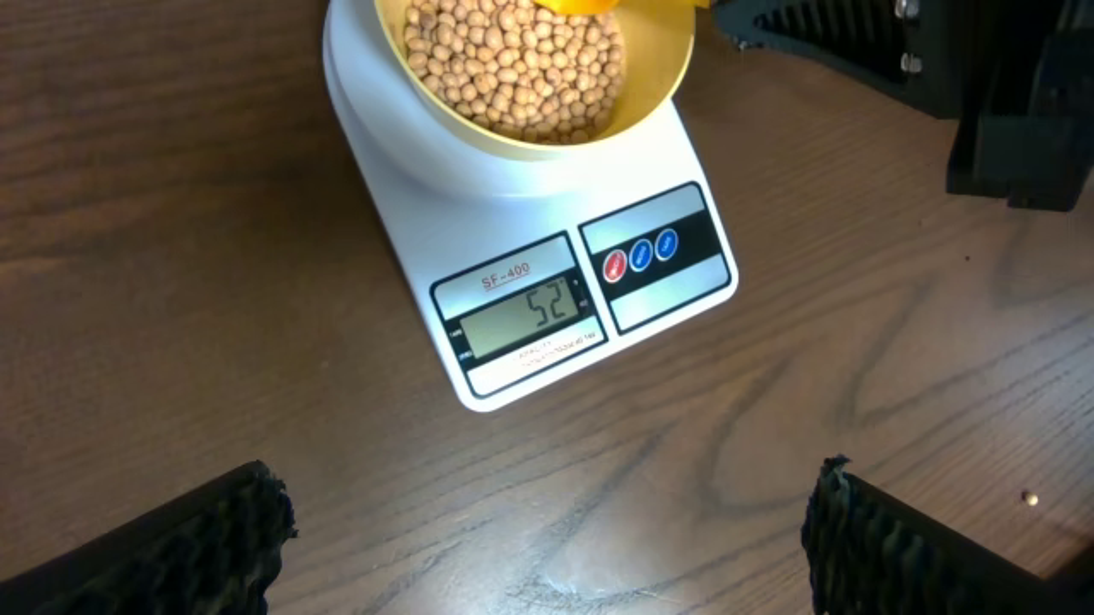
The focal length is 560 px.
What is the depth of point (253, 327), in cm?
24.0
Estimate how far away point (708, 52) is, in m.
0.308
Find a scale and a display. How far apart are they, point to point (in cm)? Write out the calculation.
Scale: at (564, 253), depth ≈ 25.4 cm
Display: at (537, 308), depth ≈ 25.1 cm
Difference across the image ≈ 2.8 cm
Depth difference = 25.4 - 25.1 = 0.3 cm
Total distance = sqrt(difference across the image^2 + depth difference^2) = sqrt(2.8^2 + 0.3^2) = 2.8 cm
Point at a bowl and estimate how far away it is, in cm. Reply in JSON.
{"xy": [658, 40], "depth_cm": 22.5}
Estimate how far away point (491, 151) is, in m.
0.200
